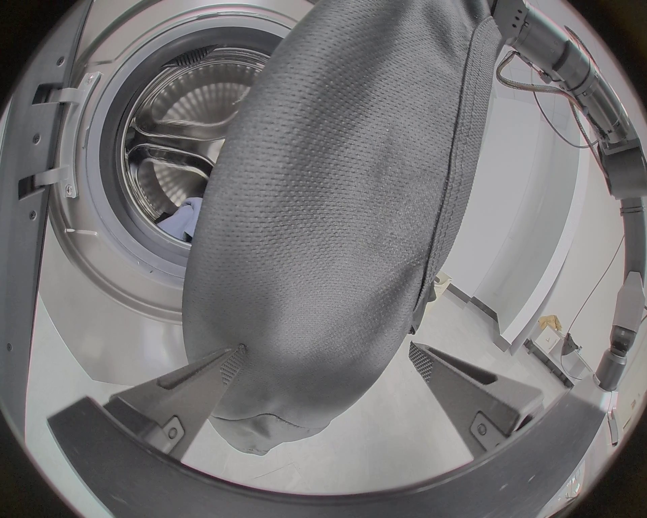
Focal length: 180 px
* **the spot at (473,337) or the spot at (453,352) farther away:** The spot at (473,337)
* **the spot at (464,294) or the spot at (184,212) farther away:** The spot at (464,294)
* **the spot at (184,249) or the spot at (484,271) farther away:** The spot at (484,271)
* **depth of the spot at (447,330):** 97.3 cm
